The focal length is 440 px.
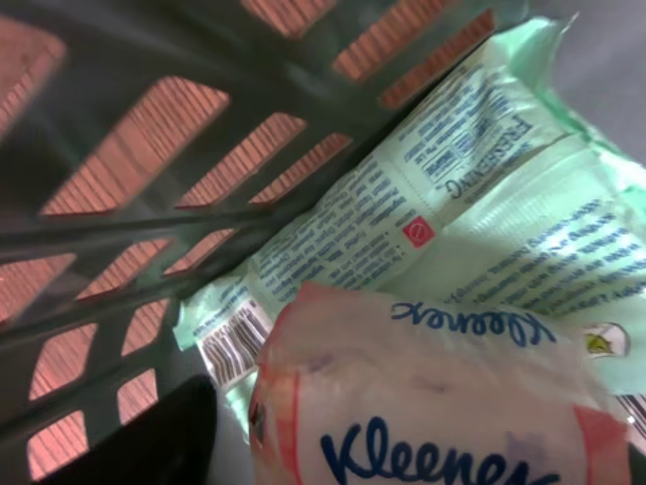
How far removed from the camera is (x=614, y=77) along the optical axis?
0.10 metres

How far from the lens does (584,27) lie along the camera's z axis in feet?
0.32

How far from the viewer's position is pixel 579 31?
0.10 m

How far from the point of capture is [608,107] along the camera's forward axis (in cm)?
9.8

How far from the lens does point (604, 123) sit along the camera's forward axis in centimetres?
9.9
